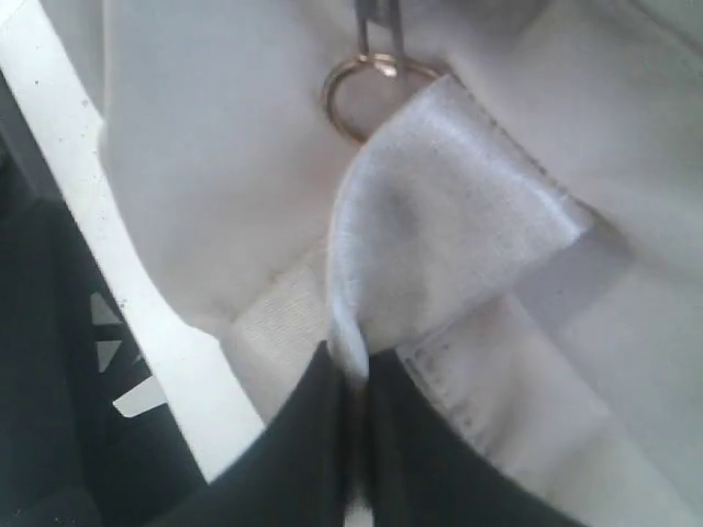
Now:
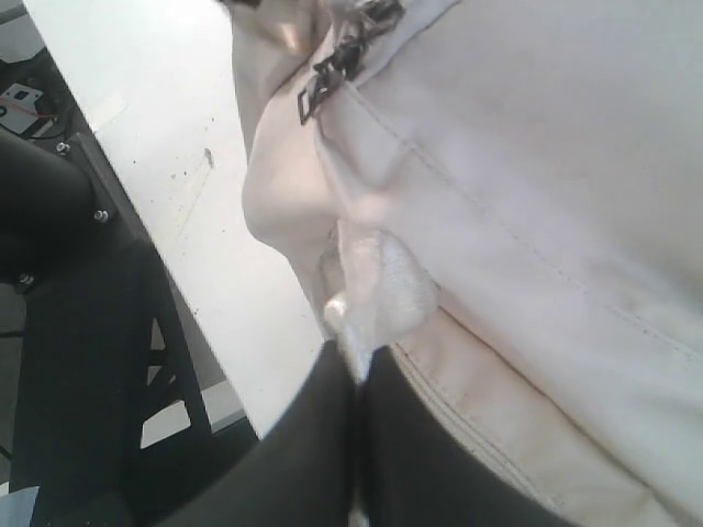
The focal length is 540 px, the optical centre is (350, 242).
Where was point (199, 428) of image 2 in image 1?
hidden
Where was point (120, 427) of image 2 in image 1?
[66, 423]
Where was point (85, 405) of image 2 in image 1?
[18, 400]
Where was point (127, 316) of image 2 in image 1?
[46, 299]
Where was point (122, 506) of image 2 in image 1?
[84, 506]
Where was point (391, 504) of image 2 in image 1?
on the gripper
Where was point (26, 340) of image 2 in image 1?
out of view
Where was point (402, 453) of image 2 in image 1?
on the gripper
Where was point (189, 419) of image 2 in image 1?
hidden
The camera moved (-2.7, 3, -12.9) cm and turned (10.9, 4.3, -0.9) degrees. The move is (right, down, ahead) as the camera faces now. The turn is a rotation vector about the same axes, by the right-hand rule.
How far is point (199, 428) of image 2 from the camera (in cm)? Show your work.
In image 1: hidden, so can't triangulate
Depth ≈ 54.1 cm
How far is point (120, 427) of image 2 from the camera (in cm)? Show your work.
In image 1: (66, 423)
Lens distortion: small
With the camera's turn undone = (66, 423) rotated by (-10.9, -4.3, 0.9) degrees = (-21, 553)
Parallax in x = -21 - 120 = -141 px
Pixels from centre = -21 - 350 = -371 px
Depth = (focal length × move right - pixels from centre × move ahead) / parallax = (540 × (-2.7) - (-371) × (-12.9)) / (-141) = (-1458 - 4785.9) / (-141) = -6243.9 / (-141) = 44.3 cm
